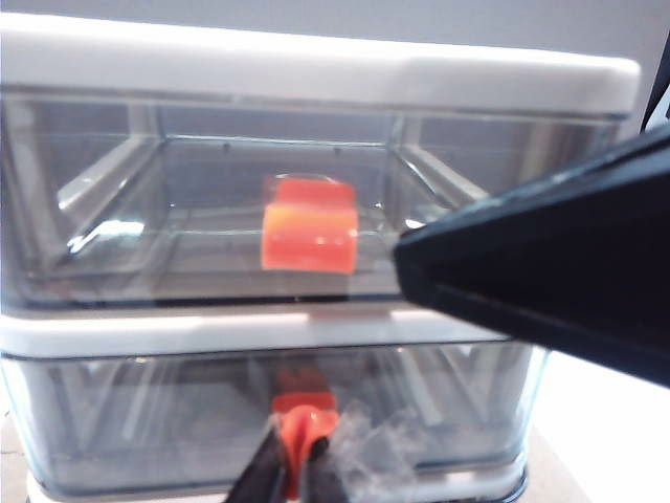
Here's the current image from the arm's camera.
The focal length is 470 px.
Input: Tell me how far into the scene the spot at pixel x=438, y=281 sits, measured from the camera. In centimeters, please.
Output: 8.0 centimeters
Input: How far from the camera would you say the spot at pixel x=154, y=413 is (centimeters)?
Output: 11.7 centimeters
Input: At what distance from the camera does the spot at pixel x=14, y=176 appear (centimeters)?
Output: 9.0 centimeters
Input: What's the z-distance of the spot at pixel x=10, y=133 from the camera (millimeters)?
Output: 86 millimeters
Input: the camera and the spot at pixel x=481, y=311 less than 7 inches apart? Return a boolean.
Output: true
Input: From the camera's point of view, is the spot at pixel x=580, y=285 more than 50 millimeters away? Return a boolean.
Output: true
